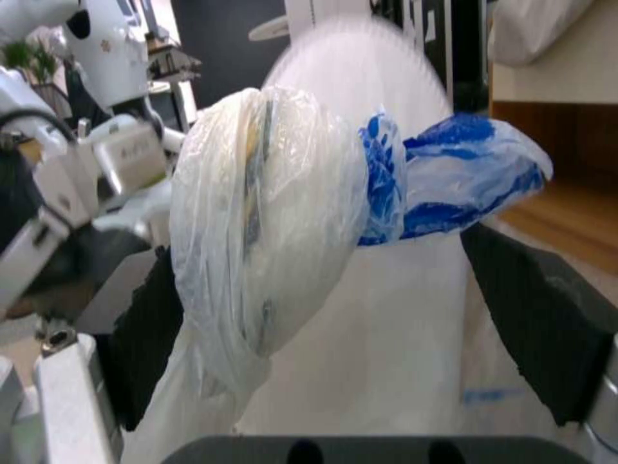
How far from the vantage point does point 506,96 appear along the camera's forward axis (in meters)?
0.80

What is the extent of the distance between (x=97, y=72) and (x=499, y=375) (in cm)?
143.5

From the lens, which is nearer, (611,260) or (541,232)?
(611,260)

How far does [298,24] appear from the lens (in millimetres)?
1642

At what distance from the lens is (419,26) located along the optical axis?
1636 millimetres

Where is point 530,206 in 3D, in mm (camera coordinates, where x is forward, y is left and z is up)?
(819, -582, 51)

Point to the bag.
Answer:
[270, 220]

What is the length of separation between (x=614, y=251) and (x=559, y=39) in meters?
0.35

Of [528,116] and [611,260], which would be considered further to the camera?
[528,116]

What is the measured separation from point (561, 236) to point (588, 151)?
0.27 m

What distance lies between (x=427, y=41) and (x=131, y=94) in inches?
56.35

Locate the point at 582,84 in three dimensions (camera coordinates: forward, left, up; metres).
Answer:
(0.628, -0.551, 0.223)

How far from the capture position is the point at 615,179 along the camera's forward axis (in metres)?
0.80

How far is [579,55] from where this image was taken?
621 mm

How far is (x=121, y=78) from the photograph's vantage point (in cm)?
119.5

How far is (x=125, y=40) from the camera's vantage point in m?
1.18

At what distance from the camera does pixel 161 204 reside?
123.5 cm
